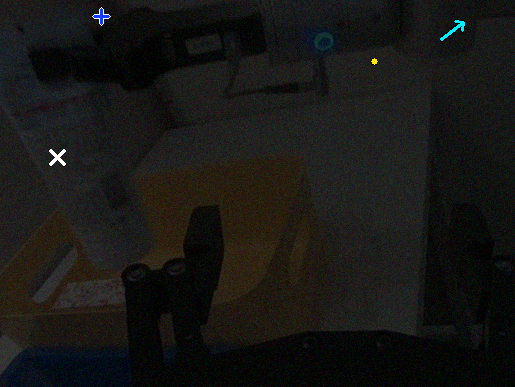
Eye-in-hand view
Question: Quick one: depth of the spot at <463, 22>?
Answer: 31.5 centimetres or so.

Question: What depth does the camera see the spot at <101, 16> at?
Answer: Somewhere near 93.2 centimetres.

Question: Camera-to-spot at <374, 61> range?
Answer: 87.3 centimetres.

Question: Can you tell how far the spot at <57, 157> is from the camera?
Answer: Close to 35.8 centimetres.

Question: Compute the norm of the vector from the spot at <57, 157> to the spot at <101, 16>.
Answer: ~65.6 centimetres

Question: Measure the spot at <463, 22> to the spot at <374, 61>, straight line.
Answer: ~57.5 centimetres

